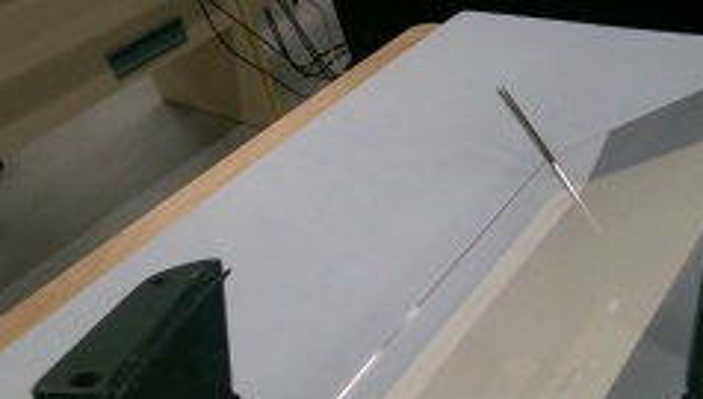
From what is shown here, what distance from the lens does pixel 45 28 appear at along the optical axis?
1.385 meters

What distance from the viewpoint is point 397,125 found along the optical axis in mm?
550

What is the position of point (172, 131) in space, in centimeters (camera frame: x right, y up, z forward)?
(-54.1, 20.3, 202.4)

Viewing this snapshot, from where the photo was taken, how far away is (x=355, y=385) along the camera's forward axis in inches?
13.46

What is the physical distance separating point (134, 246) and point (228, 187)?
88 mm

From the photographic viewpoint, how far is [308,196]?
1.627 ft

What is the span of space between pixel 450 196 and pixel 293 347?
0.160 metres

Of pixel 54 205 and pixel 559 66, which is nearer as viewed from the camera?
pixel 559 66

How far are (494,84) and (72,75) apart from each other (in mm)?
1156

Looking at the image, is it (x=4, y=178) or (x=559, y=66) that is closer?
(x=559, y=66)

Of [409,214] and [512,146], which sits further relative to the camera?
[512,146]

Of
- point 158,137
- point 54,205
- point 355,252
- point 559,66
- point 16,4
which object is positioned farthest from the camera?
point 158,137

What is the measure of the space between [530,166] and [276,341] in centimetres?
22.1

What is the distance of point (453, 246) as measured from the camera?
0.414 m

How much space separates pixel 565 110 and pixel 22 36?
1208 mm

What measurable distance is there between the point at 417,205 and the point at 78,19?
121.5 centimetres

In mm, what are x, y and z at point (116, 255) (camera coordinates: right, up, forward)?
(-184, -45, 514)

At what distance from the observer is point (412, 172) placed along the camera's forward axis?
49.0 cm

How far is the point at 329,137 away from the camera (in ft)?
1.835

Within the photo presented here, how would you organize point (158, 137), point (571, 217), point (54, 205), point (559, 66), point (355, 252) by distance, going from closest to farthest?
point (571, 217), point (355, 252), point (559, 66), point (54, 205), point (158, 137)

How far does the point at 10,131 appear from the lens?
1.394 metres

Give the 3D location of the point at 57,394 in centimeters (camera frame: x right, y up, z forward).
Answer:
(-3.0, -2.0, 6.5)

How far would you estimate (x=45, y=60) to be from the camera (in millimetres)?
1404
